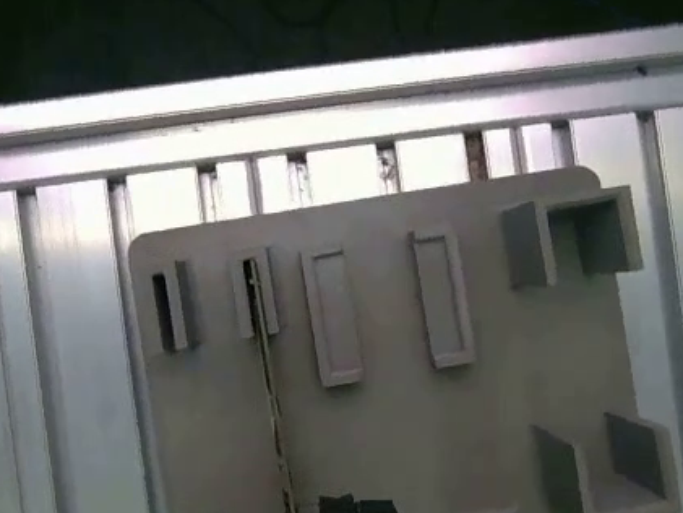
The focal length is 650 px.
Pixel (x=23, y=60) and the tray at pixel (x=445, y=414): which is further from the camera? Seen from the camera, of pixel (x=23, y=60) and the tray at pixel (x=445, y=414) the further one is pixel (x=23, y=60).
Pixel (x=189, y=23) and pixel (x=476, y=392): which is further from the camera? Seen from the camera, of pixel (x=189, y=23) and pixel (x=476, y=392) the further one is pixel (x=189, y=23).
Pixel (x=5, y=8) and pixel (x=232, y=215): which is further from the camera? Seen from the camera, of pixel (x=5, y=8) and pixel (x=232, y=215) the further one is pixel (x=5, y=8).
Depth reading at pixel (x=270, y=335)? Judging by eye, pixel (x=270, y=335) is 27.3 cm from the camera.
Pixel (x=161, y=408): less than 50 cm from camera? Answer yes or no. Yes
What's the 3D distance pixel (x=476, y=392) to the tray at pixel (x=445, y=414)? The straight-line distance between pixel (x=476, y=392) and the tray at pixel (x=445, y=414) is 1.6 cm.
